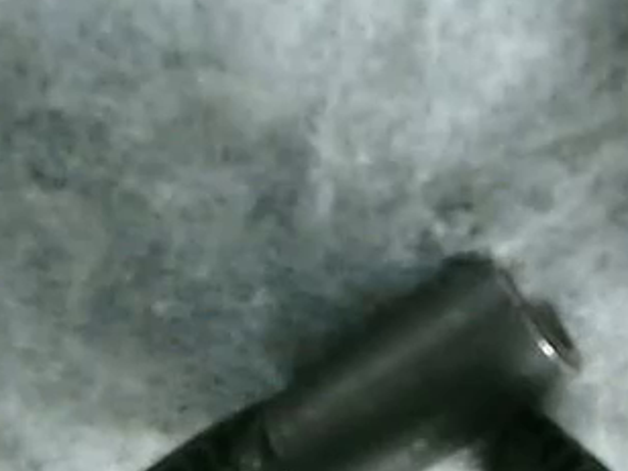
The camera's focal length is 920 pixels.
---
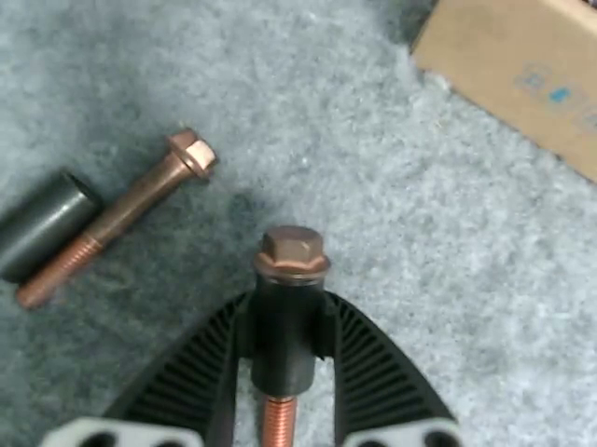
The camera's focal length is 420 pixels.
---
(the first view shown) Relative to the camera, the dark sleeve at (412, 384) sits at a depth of one hundred sixteen millimetres.
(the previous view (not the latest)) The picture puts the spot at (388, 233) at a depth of one hundred twenty-two millimetres.
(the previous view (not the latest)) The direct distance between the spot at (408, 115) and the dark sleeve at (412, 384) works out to thirty-four millimetres.
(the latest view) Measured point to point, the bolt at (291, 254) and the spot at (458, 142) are seventy-nine millimetres apart.
